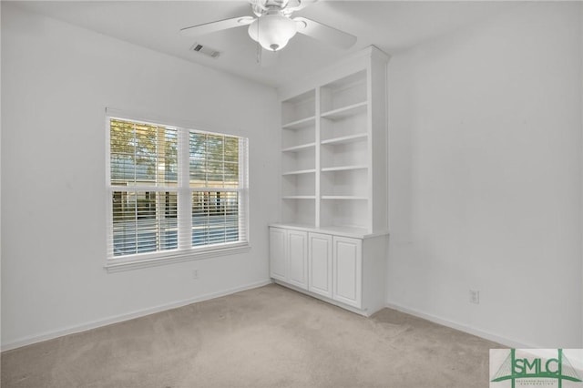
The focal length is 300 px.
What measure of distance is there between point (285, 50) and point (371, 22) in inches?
35.6

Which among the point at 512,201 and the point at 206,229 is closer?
the point at 512,201

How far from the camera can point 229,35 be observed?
2.87m

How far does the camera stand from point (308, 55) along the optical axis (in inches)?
129

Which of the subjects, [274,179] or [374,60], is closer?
[374,60]

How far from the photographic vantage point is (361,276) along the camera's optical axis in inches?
121

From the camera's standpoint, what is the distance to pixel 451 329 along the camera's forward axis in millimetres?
2803

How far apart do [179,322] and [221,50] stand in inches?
109

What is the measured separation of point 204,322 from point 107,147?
1.95 metres

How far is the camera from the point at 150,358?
7.62 feet

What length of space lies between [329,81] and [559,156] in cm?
231

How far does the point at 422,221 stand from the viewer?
10.2 feet

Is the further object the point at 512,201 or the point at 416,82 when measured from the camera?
the point at 416,82

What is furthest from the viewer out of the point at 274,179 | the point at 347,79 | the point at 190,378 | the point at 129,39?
the point at 274,179

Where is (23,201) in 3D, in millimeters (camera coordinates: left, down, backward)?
(2211, 64, -2512)

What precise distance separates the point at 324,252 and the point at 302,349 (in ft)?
3.89

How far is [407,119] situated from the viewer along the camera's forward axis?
126 inches

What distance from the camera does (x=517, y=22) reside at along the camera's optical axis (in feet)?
8.13

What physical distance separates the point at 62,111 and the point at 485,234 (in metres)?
3.87

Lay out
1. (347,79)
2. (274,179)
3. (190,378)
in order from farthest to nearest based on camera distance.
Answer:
(274,179)
(347,79)
(190,378)

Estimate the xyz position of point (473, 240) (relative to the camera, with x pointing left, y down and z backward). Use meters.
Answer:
(-1.62, 0.42, -2.72)

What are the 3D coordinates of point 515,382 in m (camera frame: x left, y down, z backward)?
(-1.50, 1.26, -2.04)

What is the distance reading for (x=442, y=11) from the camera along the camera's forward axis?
2.52 meters
